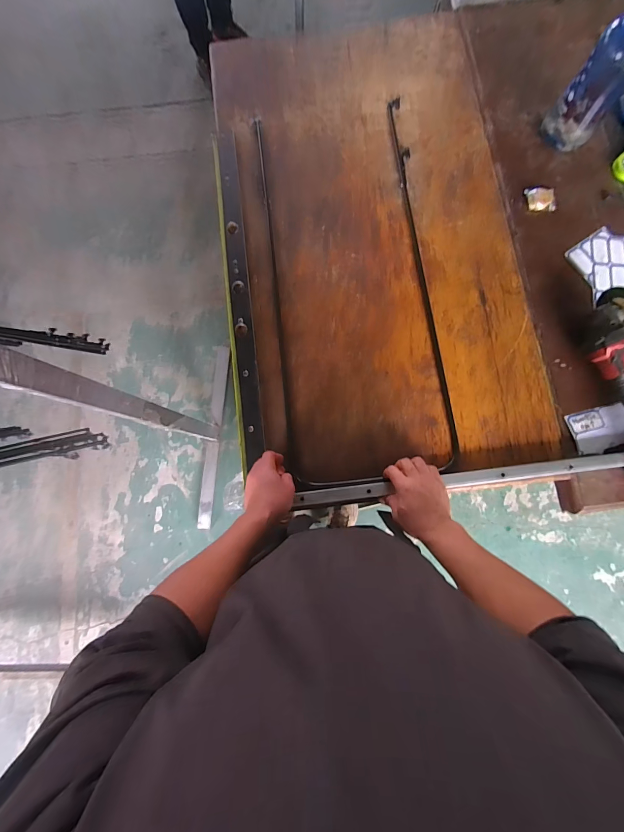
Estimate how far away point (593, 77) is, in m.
0.638
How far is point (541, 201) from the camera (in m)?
0.758
